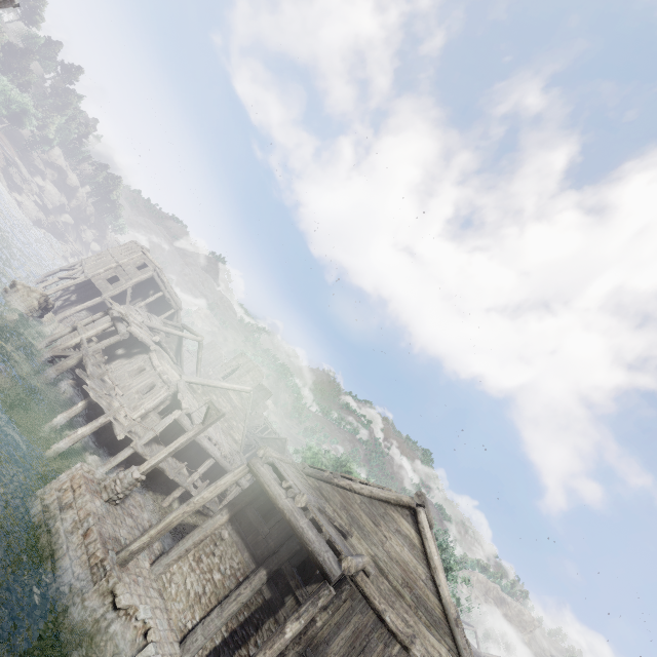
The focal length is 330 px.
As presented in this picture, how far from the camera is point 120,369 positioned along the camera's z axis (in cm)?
2114

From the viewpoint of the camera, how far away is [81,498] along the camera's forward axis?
422 inches

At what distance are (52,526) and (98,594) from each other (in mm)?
2815

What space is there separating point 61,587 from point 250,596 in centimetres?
535

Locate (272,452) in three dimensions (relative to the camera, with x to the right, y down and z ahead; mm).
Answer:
(-2049, 4531, 12031)

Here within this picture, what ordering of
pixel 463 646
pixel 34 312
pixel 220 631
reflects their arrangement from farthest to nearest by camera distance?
pixel 34 312
pixel 220 631
pixel 463 646

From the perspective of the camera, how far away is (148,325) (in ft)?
85.2

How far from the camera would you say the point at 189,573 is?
37.4ft

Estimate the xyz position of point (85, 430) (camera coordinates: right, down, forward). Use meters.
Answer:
(-10.62, 4.47, 14.38)

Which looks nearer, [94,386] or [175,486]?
[94,386]

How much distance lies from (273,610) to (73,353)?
18.0 m

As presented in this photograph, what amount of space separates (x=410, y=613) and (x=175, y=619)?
7497mm

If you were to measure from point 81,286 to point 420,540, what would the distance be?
134ft

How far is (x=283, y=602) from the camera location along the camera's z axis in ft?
34.6

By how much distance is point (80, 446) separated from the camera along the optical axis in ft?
53.5

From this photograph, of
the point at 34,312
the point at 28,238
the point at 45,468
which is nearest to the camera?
the point at 45,468

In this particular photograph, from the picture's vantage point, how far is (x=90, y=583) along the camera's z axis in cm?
908

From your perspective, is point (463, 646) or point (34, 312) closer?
point (463, 646)

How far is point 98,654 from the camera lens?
8.58 m

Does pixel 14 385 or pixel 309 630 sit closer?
pixel 309 630

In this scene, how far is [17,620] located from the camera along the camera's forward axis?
7.70 m

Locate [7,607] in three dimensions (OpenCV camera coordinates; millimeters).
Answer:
(-7523, 6536, 7703)

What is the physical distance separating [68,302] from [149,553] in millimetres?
30461
